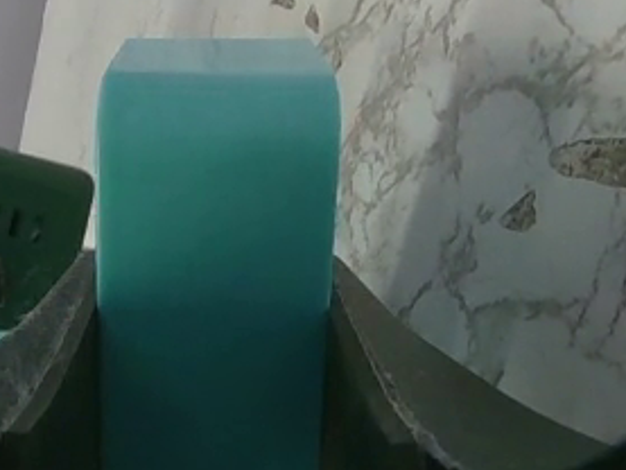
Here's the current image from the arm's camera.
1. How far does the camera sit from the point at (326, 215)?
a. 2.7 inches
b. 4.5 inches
b. 4.5 inches
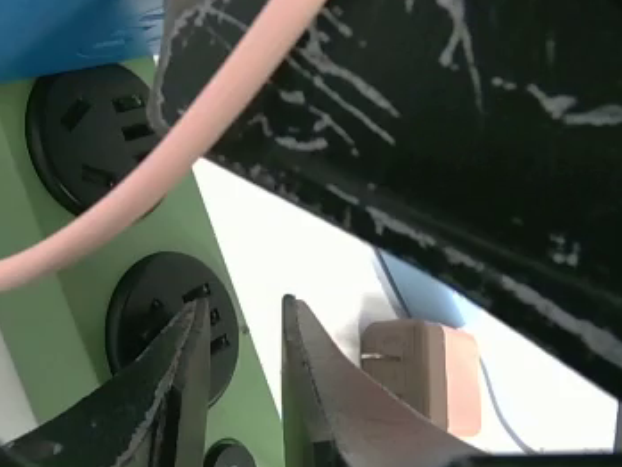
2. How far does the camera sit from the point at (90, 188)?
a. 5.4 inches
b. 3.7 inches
a. 5.4 inches
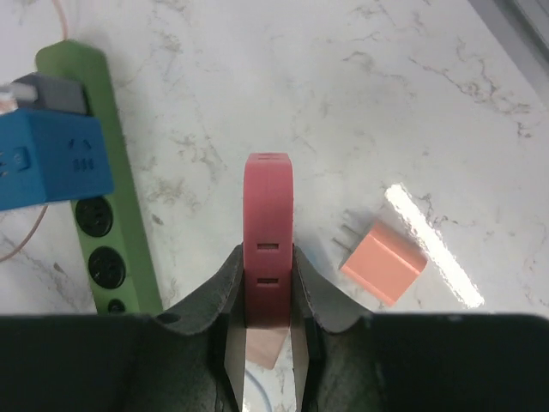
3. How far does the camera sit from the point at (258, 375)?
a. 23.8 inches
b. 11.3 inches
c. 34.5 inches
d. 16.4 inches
b. 11.3 inches
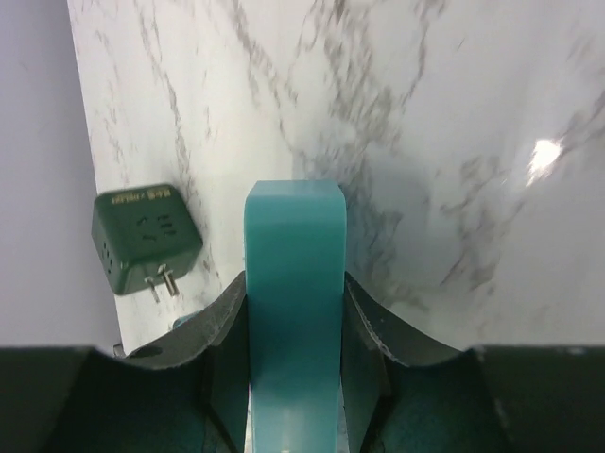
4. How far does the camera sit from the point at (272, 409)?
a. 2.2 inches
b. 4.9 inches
b. 4.9 inches
